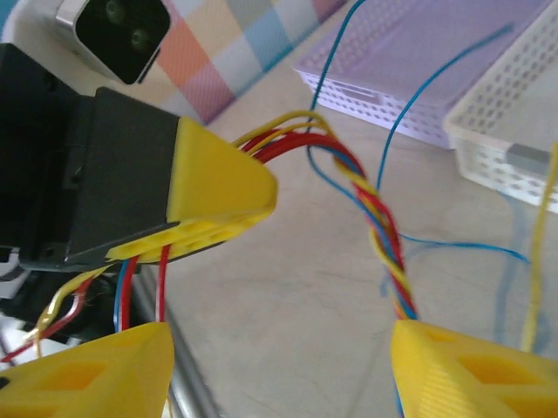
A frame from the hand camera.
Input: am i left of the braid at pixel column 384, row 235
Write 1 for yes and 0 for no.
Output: 1
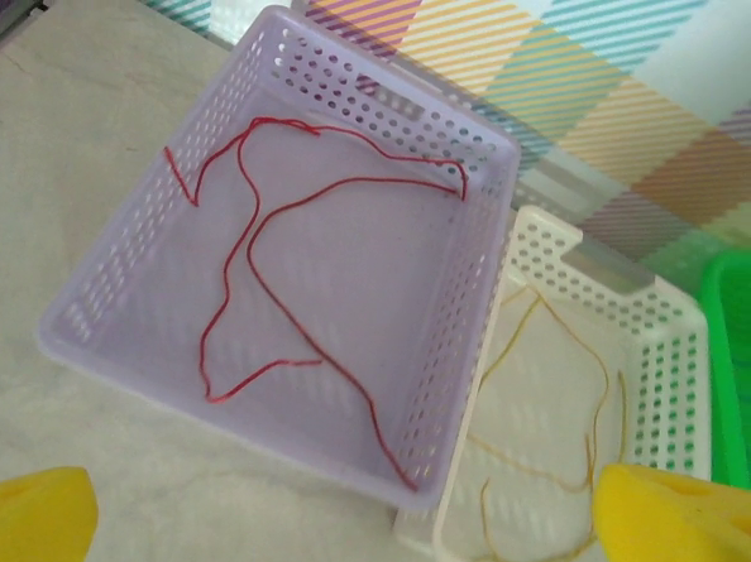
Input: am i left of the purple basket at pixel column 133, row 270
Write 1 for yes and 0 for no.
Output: 0
